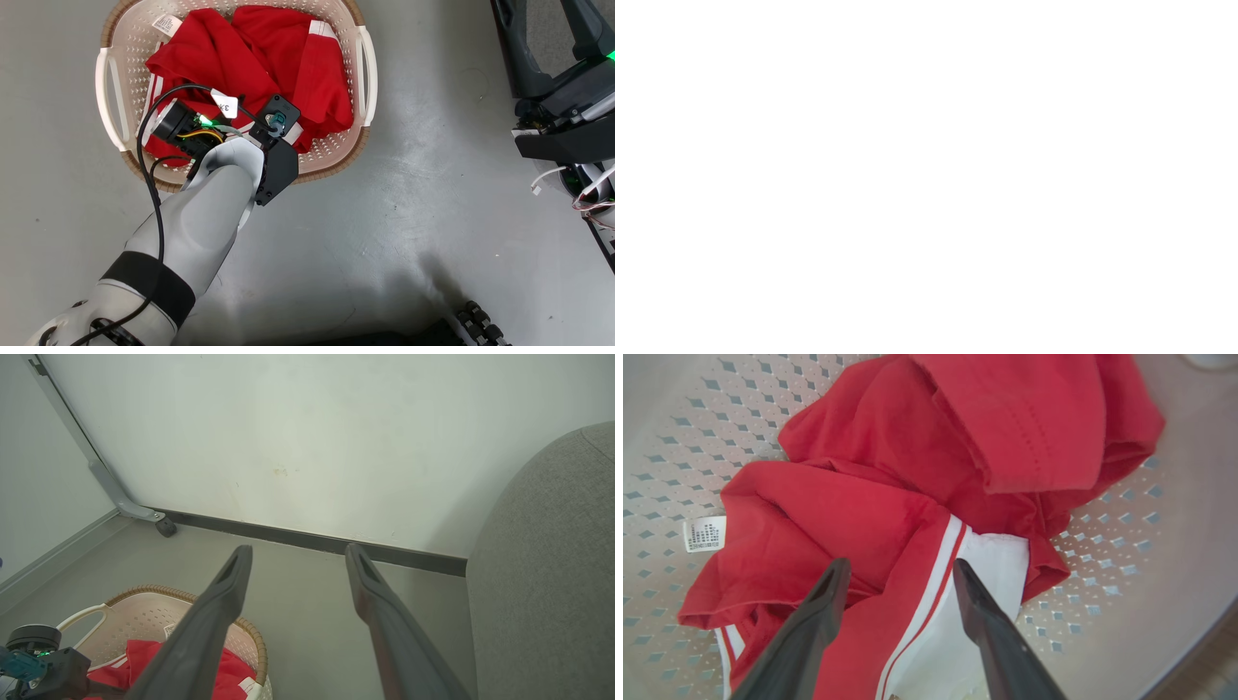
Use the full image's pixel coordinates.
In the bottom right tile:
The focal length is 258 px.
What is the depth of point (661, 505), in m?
0.169
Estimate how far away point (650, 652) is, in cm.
15.3
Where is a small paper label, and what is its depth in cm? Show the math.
Position in the image: (703, 534)
Endpoints: (703, 517), (706, 551)
Apparent size = sqrt((706 - 703)**2 + (551 - 517)**2) = 34 px
Actual size ~ 2.8 cm
Distance = focal length * actual size / apparent size = 258 * 2.8 / 34 = 21.2 cm
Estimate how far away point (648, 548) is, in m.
0.173
